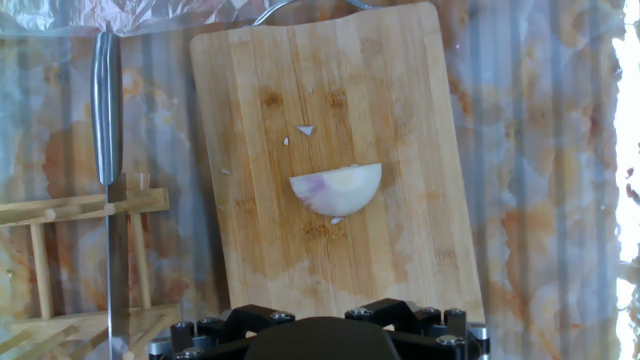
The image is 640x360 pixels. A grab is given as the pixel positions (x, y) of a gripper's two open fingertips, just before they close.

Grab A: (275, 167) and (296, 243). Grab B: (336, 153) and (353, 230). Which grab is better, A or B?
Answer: B

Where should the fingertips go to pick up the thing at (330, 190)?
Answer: [[332, 159], [343, 227]]

